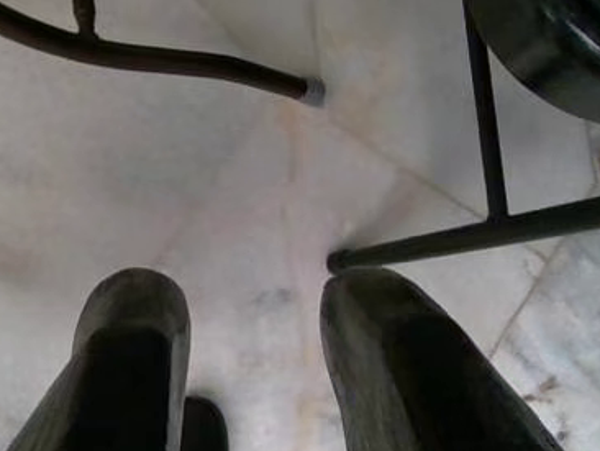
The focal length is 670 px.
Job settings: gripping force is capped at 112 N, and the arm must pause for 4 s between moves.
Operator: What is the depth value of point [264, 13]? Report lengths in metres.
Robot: Looks like 0.683 m.
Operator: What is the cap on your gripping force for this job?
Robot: 112 N
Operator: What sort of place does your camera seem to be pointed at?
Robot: It is pointed down at a floor with the legs of some furniture standing on it.
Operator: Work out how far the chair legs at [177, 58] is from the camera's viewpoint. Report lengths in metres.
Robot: Somewhere near 0.567 m.
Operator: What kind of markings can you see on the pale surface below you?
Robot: It has thin lines between slabs and faint, cloudy patches of orange and grey.
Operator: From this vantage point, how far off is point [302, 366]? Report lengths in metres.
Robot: 0.652 m.
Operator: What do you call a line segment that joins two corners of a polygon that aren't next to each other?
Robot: It is called a diagonal.
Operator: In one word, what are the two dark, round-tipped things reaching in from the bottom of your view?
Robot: Fingers
